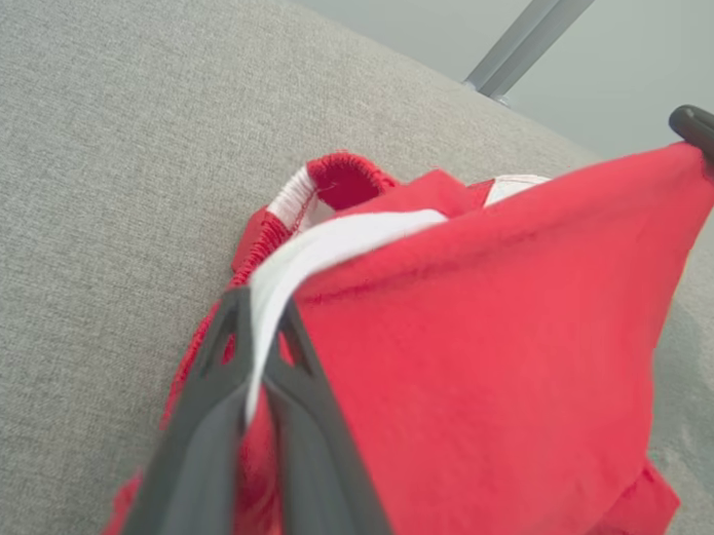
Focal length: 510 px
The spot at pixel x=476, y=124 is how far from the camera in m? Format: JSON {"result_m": 0.382}
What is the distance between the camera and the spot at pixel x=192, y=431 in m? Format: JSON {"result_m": 0.065}
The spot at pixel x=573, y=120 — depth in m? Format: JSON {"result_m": 0.815}
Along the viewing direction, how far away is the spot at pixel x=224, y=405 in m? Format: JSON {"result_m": 0.071}
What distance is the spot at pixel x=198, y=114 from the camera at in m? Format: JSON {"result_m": 0.235}
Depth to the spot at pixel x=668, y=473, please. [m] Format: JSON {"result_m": 0.273}
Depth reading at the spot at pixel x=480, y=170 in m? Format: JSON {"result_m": 0.337}
